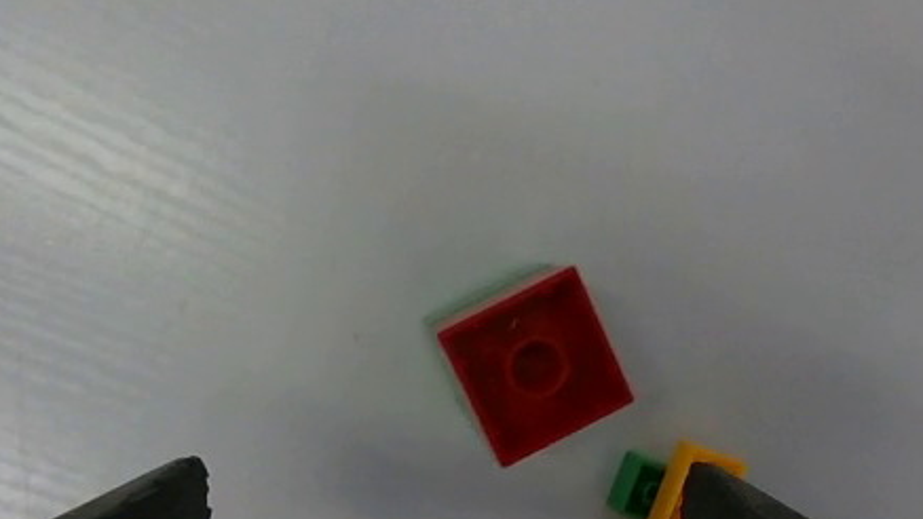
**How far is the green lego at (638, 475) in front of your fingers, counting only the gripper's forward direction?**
1.5 in

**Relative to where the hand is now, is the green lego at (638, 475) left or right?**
right

